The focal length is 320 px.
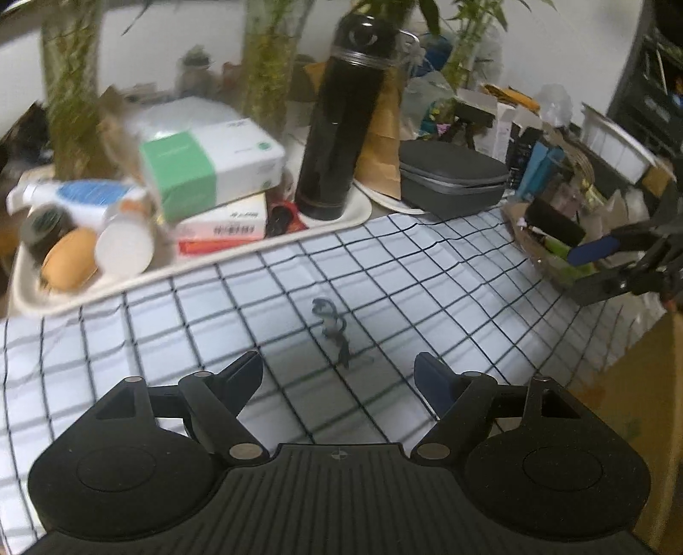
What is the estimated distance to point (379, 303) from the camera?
305mm

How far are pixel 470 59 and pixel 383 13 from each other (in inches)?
10.83

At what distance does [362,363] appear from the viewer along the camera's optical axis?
253mm

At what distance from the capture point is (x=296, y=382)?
0.750 ft

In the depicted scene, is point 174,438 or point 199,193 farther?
point 199,193

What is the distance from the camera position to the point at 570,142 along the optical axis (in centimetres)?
54.6

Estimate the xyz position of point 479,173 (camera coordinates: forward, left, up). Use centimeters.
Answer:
(41.2, -20.7, 16.1)

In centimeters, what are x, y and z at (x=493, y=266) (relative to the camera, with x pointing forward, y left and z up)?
(39.4, -21.1, 2.4)

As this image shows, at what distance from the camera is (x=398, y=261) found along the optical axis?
13.98 inches

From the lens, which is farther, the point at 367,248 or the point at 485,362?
the point at 367,248

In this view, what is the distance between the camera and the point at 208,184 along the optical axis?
25.9 cm

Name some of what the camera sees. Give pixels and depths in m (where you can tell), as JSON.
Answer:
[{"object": "white black-checked cloth", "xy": [427, 278], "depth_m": 0.347}, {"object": "cluttered basket", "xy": [551, 239], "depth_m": 0.433}, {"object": "small dark tangled cord", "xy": [333, 329]}]

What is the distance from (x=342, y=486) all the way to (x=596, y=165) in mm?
821

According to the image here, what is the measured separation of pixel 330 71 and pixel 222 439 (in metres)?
0.317

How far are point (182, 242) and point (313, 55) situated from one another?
0.788m

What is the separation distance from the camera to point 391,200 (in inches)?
17.32

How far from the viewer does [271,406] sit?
0.688 ft

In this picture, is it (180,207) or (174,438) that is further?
(180,207)
